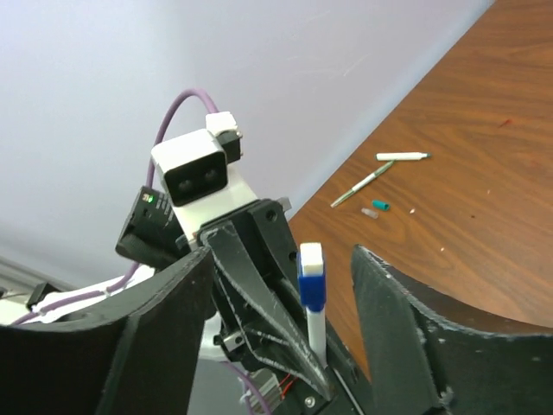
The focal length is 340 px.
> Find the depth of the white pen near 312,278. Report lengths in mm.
151 millimeters
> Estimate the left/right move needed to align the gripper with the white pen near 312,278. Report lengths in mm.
Right by 14 millimeters
